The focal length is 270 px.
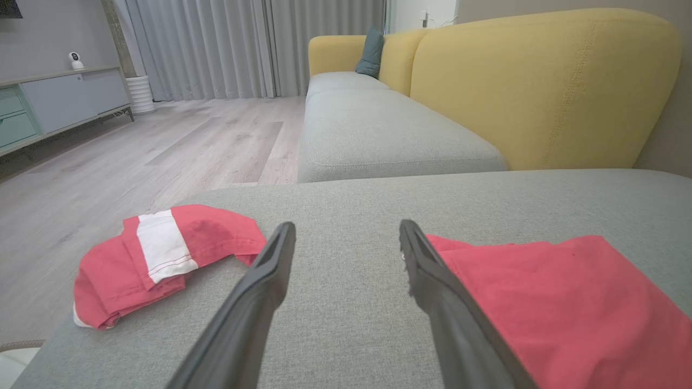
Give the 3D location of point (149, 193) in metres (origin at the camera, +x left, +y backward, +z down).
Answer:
(0.950, -1.250, -0.064)

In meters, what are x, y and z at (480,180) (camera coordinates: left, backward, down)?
(-0.242, -0.474, -0.047)

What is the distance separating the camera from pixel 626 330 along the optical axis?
18.4cm

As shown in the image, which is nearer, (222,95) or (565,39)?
(565,39)

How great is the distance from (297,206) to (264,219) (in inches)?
2.17

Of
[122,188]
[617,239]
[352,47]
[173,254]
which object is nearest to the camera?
[173,254]

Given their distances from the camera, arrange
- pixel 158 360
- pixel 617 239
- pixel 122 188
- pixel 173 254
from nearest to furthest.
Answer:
pixel 158 360
pixel 173 254
pixel 617 239
pixel 122 188

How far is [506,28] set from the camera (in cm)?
77.1

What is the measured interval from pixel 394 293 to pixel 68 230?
4.467ft

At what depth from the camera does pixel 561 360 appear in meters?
0.174

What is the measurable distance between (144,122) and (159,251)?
114.40 inches

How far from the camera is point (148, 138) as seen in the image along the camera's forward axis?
2021 millimetres

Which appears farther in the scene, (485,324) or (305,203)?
(305,203)

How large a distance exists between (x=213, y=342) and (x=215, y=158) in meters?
1.766

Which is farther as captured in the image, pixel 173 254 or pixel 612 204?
pixel 612 204

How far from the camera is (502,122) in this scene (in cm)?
77.2

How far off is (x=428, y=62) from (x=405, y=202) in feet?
3.913

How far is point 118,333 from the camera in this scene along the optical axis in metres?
0.233

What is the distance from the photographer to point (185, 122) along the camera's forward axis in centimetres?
240.5

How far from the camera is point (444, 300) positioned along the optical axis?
0.233 feet

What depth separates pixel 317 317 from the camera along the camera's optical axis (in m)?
0.240

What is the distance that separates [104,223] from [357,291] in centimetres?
125.6

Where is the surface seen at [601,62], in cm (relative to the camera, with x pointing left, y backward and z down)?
(-54.7, -53.4, -30.9)
